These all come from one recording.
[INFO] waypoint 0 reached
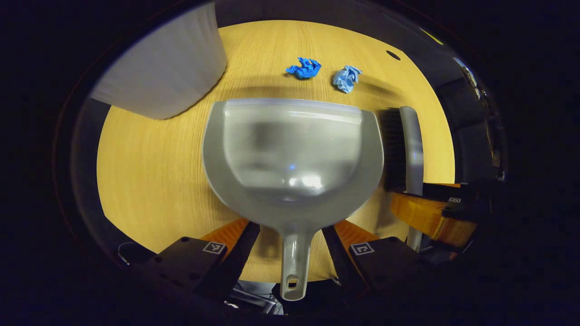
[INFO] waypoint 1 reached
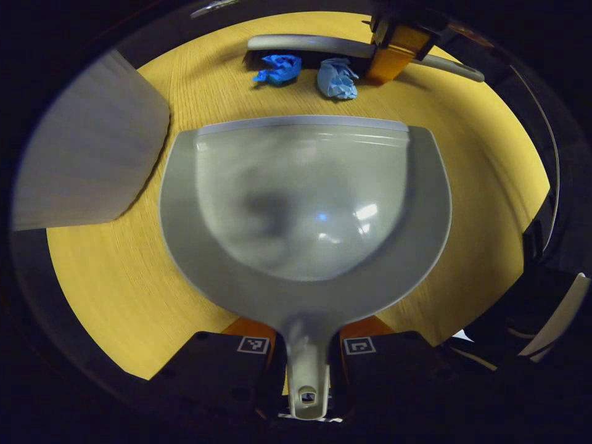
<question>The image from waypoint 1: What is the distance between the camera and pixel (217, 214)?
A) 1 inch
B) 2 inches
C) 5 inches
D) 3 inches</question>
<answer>C</answer>
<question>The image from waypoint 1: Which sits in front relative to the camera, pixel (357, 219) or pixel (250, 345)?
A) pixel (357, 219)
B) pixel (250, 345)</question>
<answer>B</answer>
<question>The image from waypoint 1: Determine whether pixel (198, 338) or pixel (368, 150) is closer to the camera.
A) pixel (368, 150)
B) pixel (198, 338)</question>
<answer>B</answer>
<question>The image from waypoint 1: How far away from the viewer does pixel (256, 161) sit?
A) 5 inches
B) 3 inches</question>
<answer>A</answer>
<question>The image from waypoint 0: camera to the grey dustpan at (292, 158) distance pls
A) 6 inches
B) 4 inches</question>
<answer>A</answer>
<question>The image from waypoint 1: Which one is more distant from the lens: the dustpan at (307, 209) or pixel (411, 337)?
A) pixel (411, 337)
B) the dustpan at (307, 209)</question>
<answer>B</answer>
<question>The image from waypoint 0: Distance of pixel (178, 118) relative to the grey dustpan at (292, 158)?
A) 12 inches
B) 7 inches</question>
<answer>B</answer>
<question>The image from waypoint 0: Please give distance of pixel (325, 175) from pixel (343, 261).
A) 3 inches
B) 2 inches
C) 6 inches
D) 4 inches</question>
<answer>D</answer>
